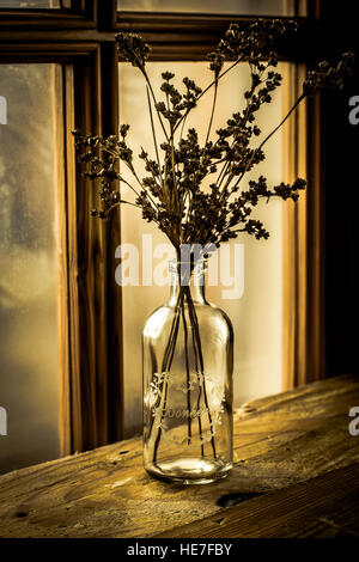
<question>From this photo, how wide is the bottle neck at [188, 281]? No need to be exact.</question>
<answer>1 inch</answer>
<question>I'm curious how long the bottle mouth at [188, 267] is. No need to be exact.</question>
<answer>1 inch</answer>
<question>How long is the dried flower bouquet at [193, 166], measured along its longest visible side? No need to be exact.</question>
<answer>12 inches</answer>
